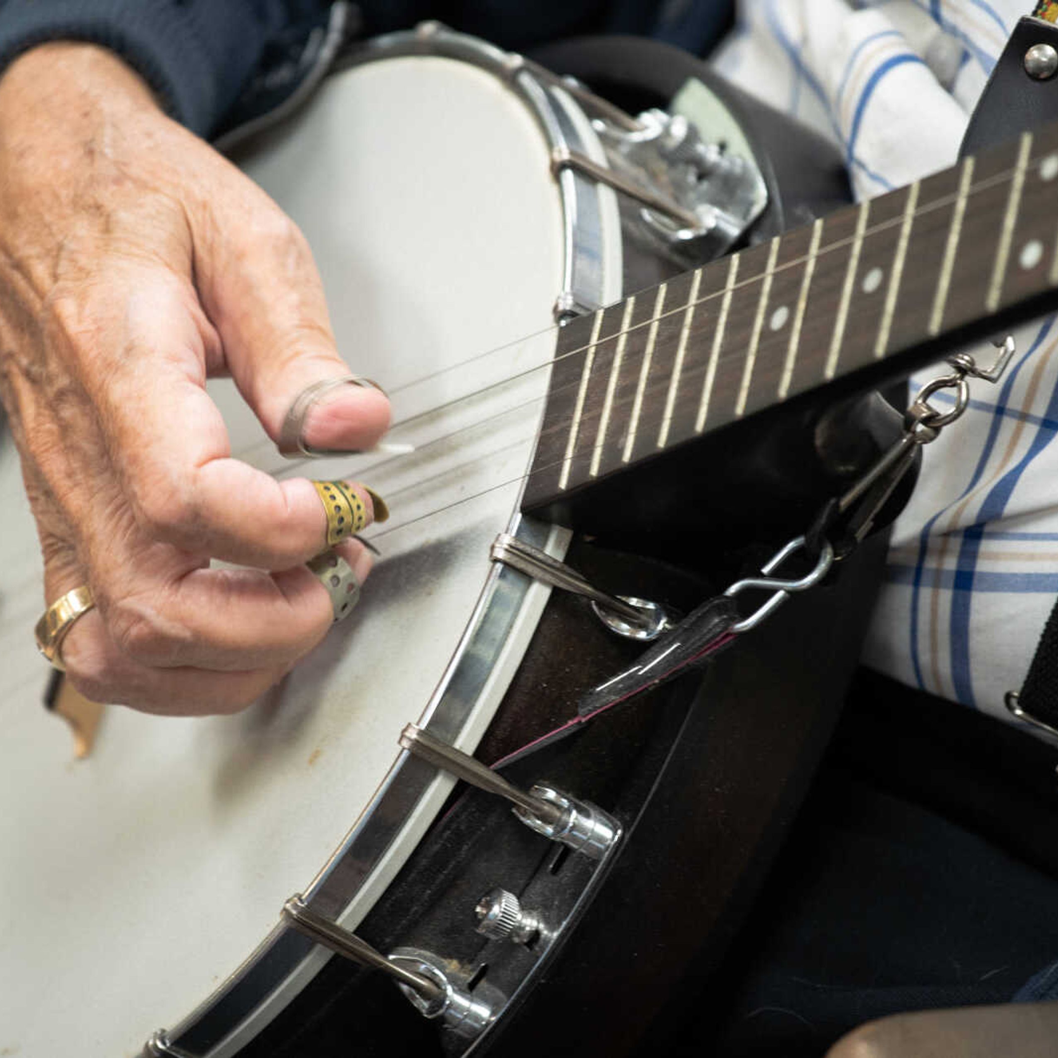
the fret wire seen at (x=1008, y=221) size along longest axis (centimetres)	3.8
